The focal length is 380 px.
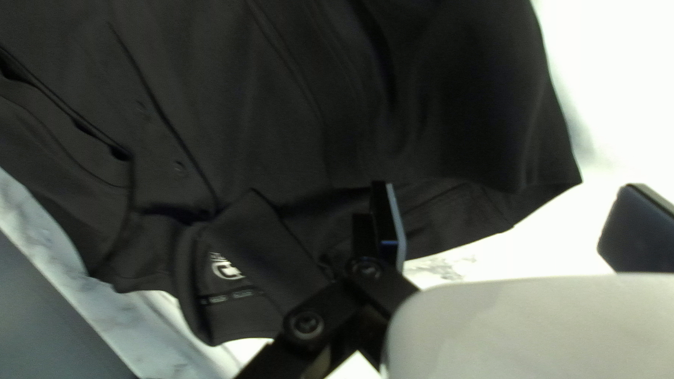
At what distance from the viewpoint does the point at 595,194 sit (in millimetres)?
183

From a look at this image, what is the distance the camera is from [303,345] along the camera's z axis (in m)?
0.088

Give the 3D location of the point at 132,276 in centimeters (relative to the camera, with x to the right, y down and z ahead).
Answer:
(-20.8, 7.8, 38.3)

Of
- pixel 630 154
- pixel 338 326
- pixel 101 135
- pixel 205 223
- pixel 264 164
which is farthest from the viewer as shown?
pixel 101 135

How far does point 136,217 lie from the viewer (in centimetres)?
34.6

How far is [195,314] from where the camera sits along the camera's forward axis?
347mm

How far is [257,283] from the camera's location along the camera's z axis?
10.10 inches

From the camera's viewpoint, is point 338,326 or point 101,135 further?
point 101,135

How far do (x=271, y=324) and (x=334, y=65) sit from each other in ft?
0.722

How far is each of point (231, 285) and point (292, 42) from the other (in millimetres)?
213

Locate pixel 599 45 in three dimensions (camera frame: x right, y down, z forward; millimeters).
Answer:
(106, -62, 153)

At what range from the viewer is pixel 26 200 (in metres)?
0.426

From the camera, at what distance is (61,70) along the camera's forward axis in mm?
288

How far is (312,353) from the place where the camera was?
89 mm

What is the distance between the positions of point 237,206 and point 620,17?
0.234 metres

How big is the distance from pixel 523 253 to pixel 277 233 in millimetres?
153

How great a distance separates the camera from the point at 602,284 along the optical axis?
76mm

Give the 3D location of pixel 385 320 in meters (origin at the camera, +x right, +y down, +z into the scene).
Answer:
(0.011, 0.028, 0.088)

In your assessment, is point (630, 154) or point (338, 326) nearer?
point (338, 326)

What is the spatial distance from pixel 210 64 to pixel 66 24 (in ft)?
0.390

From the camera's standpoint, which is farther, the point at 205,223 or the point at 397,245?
the point at 205,223

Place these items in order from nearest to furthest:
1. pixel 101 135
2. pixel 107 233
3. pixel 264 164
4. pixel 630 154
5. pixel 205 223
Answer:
pixel 630 154, pixel 264 164, pixel 205 223, pixel 101 135, pixel 107 233

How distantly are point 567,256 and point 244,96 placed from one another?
0.207 meters
